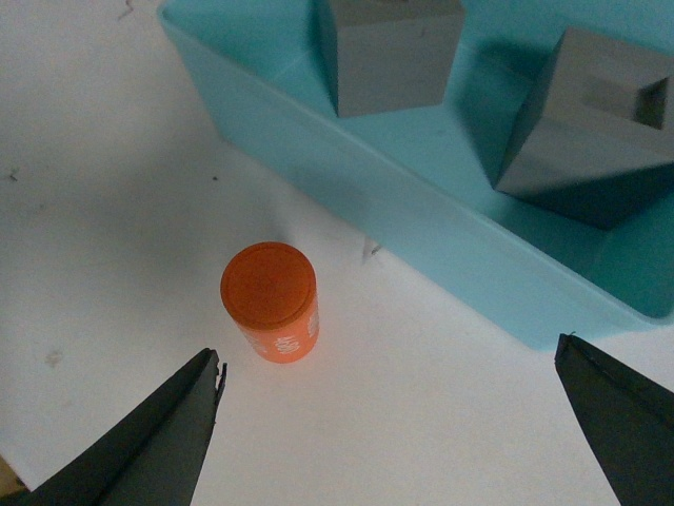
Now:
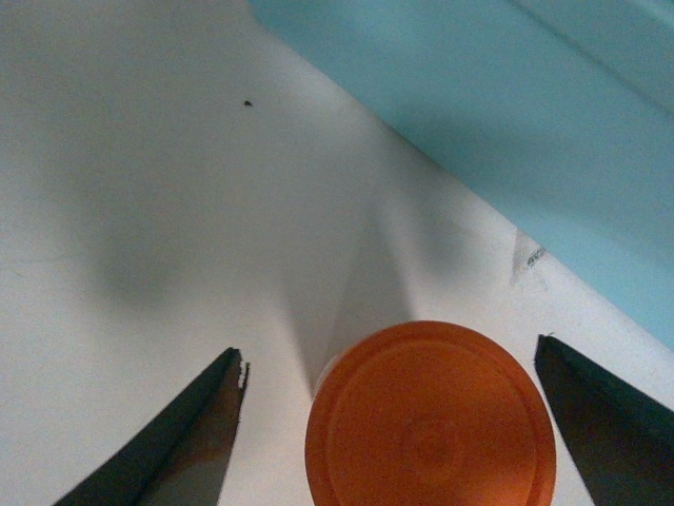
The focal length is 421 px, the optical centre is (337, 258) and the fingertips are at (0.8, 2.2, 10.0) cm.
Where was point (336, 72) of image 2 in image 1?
[260, 157]
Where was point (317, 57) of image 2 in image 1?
[251, 151]
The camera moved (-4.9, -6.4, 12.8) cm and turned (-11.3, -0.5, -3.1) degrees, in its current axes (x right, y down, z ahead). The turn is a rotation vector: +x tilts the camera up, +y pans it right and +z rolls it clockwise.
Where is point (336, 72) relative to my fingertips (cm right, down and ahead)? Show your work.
Match in image 1: (260, 157)
Lens distortion: small
Corrected for the turn = (260, 157) rotated by (11.3, 0.5, 3.1) degrees = (267, 59)
Disparity in x = 267 - 336 = -69 px
Pixels from centre = 267 - 337 = -70 px
Depth = (focal length · move right - pixels from centre · move ahead) / disparity = (421 · (-4.9) - (-70) · 12.8) / (-69) = (-2062.9 - (-896)) / (-69) = -1166.9 / (-69) = 16.9 cm
Right of the camera = (x - centre x) · depth / focal length = (336 - 337) · 16.9 / 421 = 0.0 cm
Down from the camera = (y - centre y) · depth / focal length = (72 - 258) · 16.9 / 421 = -7.5 cm
From the fingertips = (right, down, depth) - fingertips = (0.0, -7.5, 16.9) - (0.8, 2.2, 10.0) = (-0.8, -9.7, 6.9) cm
Between the fingers? no
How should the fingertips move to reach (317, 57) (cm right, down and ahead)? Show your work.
Match in image 1: (251, 151)
Lens distortion: small
Corrected for the turn = (251, 151) rotated by (11.3, 0.5, 3.1) degrees = (257, 52)
Disparity in x = 257 - 317 = -60 px
Pixels from centre = 257 - 337 = -80 px
Depth = (focal length · move right - pixels from centre · move ahead) / disparity = (421 · (-4.9) - (-80) · 12.8) / (-60) = (-2062.9 - (-1024)) / (-60) = -1038.9 / (-60) = 17.3 cm
Right of the camera = (x - centre x) · depth / focal length = (317 - 337) · 17.3 / 421 = -0.8 cm
Down from the camera = (y - centre y) · depth / focal length = (57 - 258) · 17.3 / 421 = -8.3 cm
From the fingertips = (right, down, depth) - fingertips = (-0.8, -8.3, 17.3) - (0.8, 2.2, 10.0) = (-1.6, -10.5, 7.3) cm
Between the fingers? no
